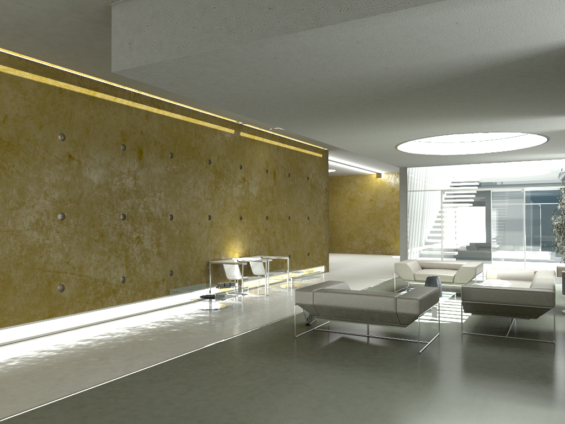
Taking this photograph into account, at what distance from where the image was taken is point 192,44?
12.7ft

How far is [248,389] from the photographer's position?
4.04m

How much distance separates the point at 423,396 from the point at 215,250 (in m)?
5.60

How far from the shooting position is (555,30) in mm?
3381

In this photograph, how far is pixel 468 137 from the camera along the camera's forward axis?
9324 mm

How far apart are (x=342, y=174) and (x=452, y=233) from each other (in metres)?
9.03

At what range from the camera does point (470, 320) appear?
6.80 m

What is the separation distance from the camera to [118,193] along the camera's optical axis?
6947mm

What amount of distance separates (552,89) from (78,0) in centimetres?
456

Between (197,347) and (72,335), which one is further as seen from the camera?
(72,335)

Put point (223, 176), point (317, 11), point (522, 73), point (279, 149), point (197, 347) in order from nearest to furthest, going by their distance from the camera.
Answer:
point (317, 11) < point (522, 73) < point (197, 347) < point (223, 176) < point (279, 149)

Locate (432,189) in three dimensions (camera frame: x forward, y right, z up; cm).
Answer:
(1178, 361, 54)

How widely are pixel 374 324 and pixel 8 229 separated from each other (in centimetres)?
429

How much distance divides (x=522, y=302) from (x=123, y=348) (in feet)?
15.0

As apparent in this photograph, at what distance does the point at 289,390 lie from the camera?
13.2 ft

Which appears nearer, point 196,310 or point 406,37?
point 406,37

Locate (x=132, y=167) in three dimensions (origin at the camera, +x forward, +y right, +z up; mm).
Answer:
(7189, -2201, 653)

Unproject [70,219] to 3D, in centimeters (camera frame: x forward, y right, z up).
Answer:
(626, -271, -10)

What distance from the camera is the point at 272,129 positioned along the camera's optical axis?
10244 mm

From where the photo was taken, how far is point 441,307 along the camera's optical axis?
7.84m

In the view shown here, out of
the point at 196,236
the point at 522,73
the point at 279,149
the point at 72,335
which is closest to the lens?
the point at 522,73

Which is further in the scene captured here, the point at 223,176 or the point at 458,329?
the point at 223,176

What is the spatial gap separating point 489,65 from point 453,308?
4636mm
